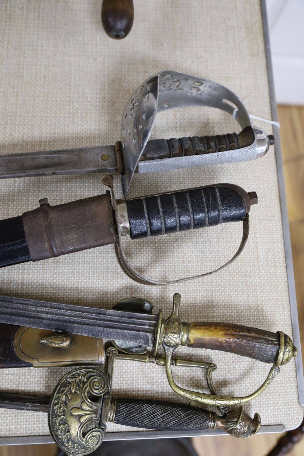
Query: Guess how far the brass pommel cap at pixel <240, 423> is from the lens.
Options: 808 mm | 525 mm | 1244 mm
Result: 525 mm
Query: Depth of the steel sword guard at pixel <177, 97> from the viewer?
Options: 1116 mm | 606 mm
Result: 606 mm
Query: Say how far the steel sword guard at pixel <177, 97> is from the brass pommel cap at pixel <240, 423>.
Options: 206 mm | 378 mm
Result: 378 mm
